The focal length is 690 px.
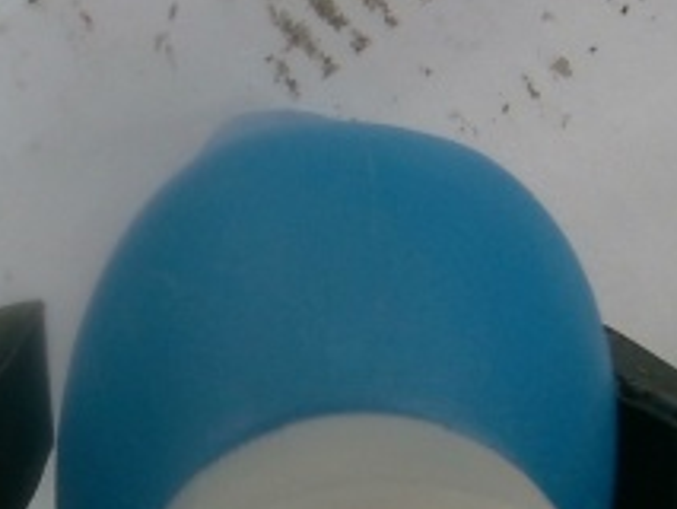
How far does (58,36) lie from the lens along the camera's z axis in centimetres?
20.0

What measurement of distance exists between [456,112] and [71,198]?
0.397 ft

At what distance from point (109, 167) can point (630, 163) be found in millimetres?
160

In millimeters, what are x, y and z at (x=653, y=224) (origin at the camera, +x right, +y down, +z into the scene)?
(95, -9, 236)

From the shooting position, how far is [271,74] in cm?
21.1

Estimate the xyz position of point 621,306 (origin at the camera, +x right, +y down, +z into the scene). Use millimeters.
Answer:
(88, 17, 239)

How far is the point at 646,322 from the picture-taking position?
0.241 metres

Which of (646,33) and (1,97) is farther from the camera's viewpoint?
(646,33)

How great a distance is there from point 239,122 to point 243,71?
15 mm

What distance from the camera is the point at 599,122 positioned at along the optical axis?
228mm

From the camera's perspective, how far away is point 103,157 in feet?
0.682

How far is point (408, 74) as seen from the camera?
0.217 meters

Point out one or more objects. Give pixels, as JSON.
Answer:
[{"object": "bottle", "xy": [344, 376]}]

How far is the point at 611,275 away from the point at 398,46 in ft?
0.324

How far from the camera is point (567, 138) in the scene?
227 millimetres

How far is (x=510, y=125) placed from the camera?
0.224m
